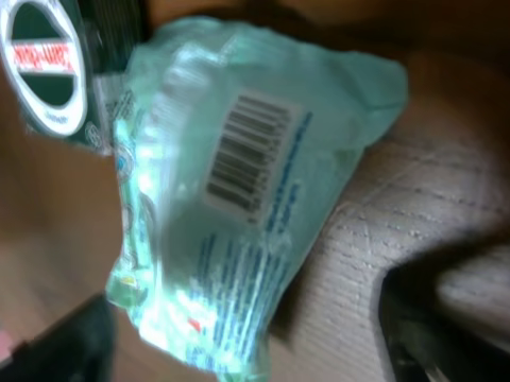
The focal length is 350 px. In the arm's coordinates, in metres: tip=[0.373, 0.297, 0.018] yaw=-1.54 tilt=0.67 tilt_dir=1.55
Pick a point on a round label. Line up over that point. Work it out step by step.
Round label: at (38, 38)
Where the gripper would land: (234, 315)
Offset right in the image ≈ -0.081 m
Offset up in the image ≈ 0.071 m
Image right, in the arm's axes = (cos(yaw), sin(yaw)) = (cos(-1.54), sin(-1.54)) = (0.031, -1.000)
Image up, in the arm's axes = (-sin(yaw), cos(yaw)) = (1.000, 0.031)
Move = offset right × image right + offset up × image up = -0.081 × (0.031, -1.000) + 0.071 × (1.000, 0.031) = (0.068, 0.083) m
Goal = tip + move = (0.373, 0.297) + (0.068, 0.083) = (0.441, 0.380) m
Distance to move = √(0.068² + 0.083²) = 0.107 m
Lined up before the move (within 0.02 m)? 0.107 ≥ 0.02, so no
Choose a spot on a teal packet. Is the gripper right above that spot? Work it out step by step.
Teal packet: at (257, 111)
Where the gripper would land: (234, 315)
Offset right in the image ≈ 0.004 m
Offset up in the image ≈ 0.056 m
Image right, in the arm's axes = (cos(yaw), sin(yaw)) = (cos(-1.54), sin(-1.54)) = (0.031, -1.000)
Image up, in the arm's axes = (-sin(yaw), cos(yaw)) = (1.000, 0.031)
Move = offset right × image right + offset up × image up = 0.004 × (0.031, -1.000) + 0.056 × (1.000, 0.031) = (0.056, -0.002) m
Goal = tip + move = (0.373, 0.297) + (0.056, -0.002) = (0.429, 0.295) m
Distance to move = √(0.056² + (-0.002)²) = 0.056 m
Lined up (within 0.02 m)? 0.056 ≥ 0.02, so no
